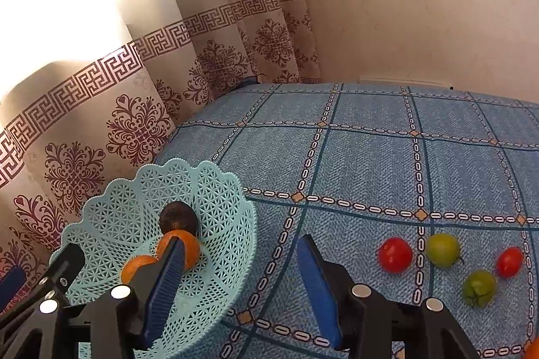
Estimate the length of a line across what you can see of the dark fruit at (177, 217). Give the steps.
Real span ≈ 3.9 cm
Edge pixels: (159, 216), (197, 219)
Apparent span = √((197 - 159)² + (219 - 216)²) = 38 px
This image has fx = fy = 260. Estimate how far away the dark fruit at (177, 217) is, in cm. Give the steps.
Distance = focal length · real span / apparent span = 260 · 3.9 / 38 = 26.7 cm
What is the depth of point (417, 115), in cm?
30.6
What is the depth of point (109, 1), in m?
0.299
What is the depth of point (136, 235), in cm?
27.7
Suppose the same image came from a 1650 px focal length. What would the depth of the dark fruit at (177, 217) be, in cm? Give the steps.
Distance = focal length · real span / apparent span = 1650 · 3.9 / 38 = 169.3 cm
